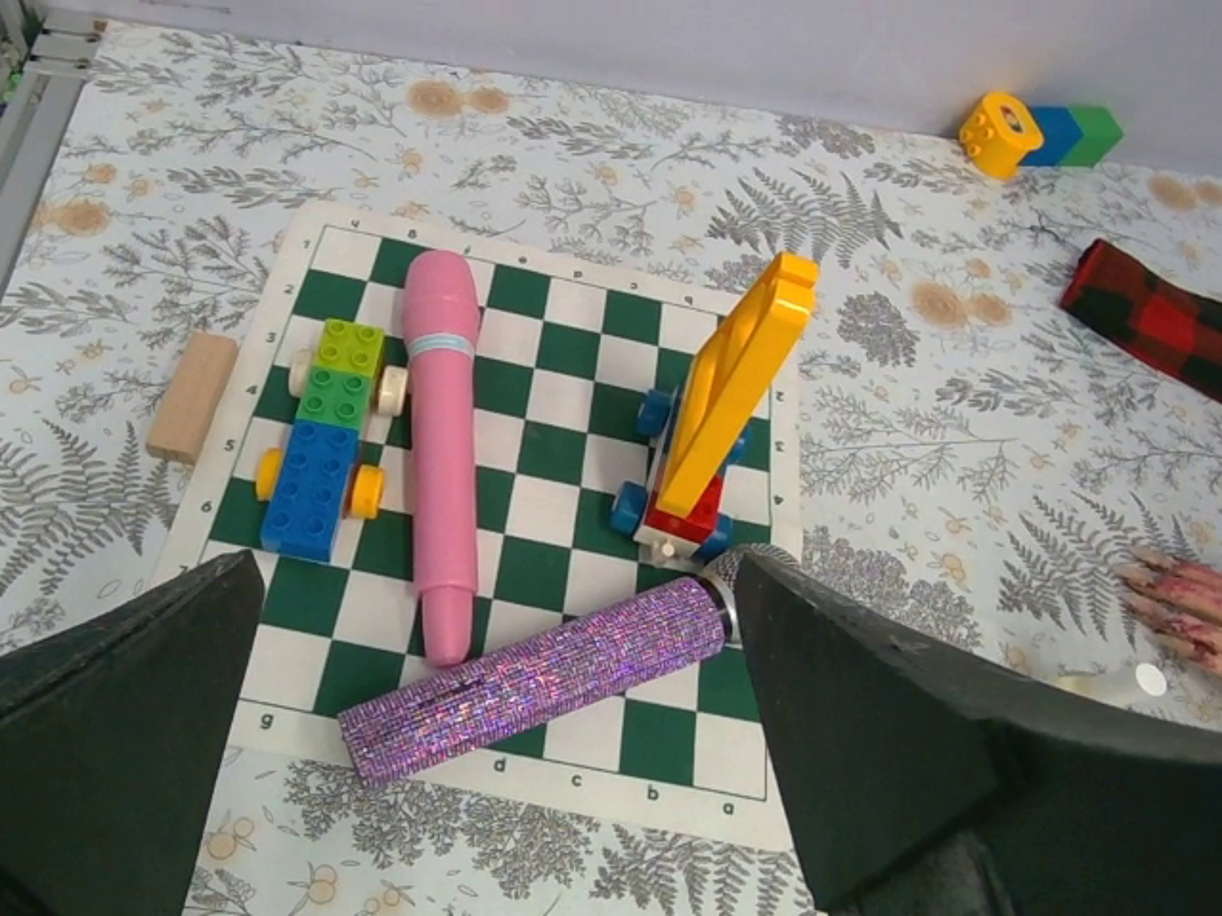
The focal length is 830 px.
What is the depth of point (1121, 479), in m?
0.525
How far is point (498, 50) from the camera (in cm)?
61.8
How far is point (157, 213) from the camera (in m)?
0.512
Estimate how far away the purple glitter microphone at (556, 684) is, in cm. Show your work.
Real span ≈ 3.7 cm
Edges: (536, 635), (568, 713)
Apparent span = sqrt((568 - 536)^2 + (713 - 635)^2) = 84 px
Depth = focal length * real span / apparent span = 830 * 3.7 / 84 = 36.6 cm
